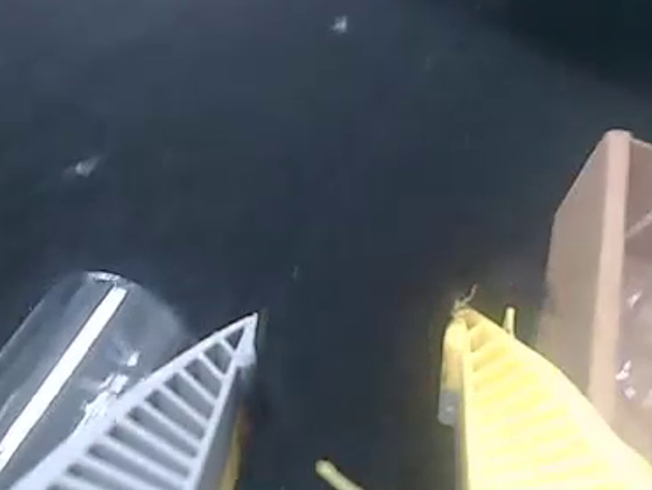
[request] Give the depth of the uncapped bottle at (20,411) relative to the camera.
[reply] 20.3cm
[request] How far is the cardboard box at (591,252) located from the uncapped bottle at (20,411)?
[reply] 16.7cm
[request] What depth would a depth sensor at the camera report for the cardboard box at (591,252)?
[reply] 24.6cm
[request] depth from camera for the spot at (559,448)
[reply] 9.6cm
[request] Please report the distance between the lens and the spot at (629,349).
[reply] 27.6cm
